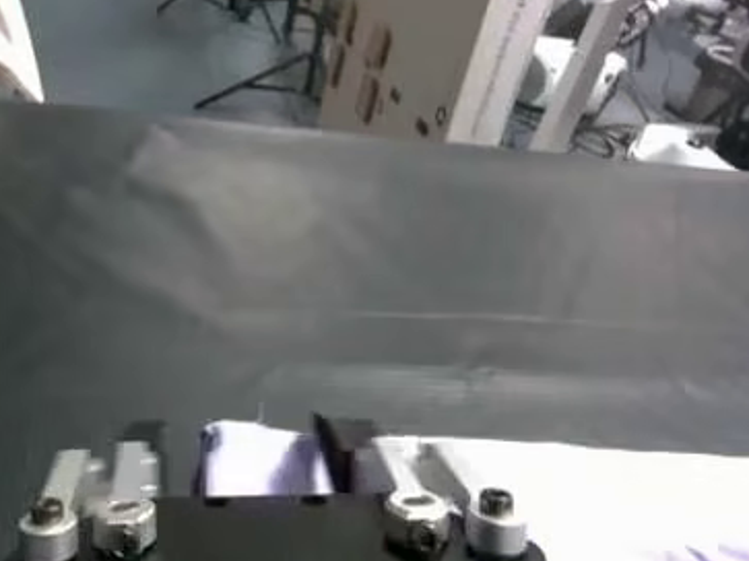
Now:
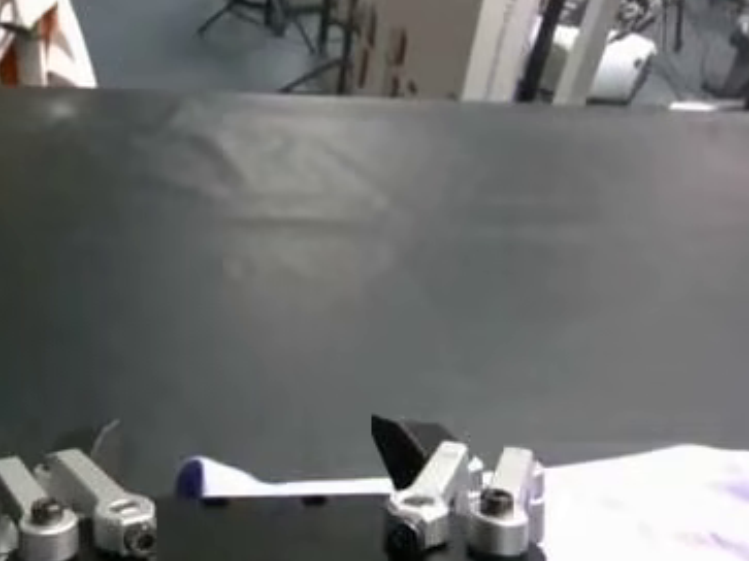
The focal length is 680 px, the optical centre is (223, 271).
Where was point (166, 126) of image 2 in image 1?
[124, 168]
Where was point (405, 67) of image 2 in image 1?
[387, 70]
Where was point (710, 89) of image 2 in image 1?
[673, 110]
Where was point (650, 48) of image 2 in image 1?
[622, 64]
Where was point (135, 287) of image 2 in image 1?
hidden
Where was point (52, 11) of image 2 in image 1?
out of view
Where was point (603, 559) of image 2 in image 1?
out of view
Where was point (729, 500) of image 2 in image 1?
out of view
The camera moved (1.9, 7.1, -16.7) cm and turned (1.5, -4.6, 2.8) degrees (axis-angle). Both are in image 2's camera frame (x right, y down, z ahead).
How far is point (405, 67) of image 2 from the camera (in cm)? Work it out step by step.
Same point in image 1: (387, 70)
Lens distortion: small
Corrected for the turn = (387, 70) rotated by (-1.5, 4.6, -2.8) degrees = (435, 76)
Parallax in x = 435 − 405 = 30 px
Pixels from centre = 435 − 223 = 212 px
Depth = (focal length × move right − pixels from centre × move ahead) ÷ parallax = (680 × 1.9 − 212 × (-16.7)) ÷ 30 = (1292 − (-3540.4)) ÷ 30 = 4832.4 ÷ 30 = 161.1 cm
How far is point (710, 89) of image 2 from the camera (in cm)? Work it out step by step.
Same point in image 1: (673, 110)
Lens distortion: small
Corrected for the turn = (673, 110) rotated by (-1.5, 4.6, -2.8) degrees = (744, 96)
Parallax in x = 744 − 710 = 34 px
Pixels from centre = 744 − 223 = 521 px
Depth = (focal length × move right − pixels from centre × move ahead) ÷ parallax = (680 × 1.9 − 521 × (-16.7)) ÷ 34 = (1292 − (-8700.7)) ÷ 34 = 9992.7 ÷ 34 = 293.9 cm
